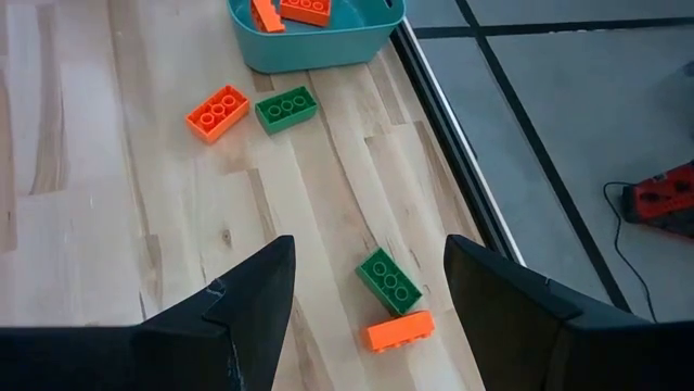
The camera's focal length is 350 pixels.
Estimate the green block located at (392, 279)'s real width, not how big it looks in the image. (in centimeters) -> 3.5
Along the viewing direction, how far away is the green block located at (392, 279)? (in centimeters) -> 35.6
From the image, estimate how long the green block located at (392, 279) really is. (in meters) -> 0.065
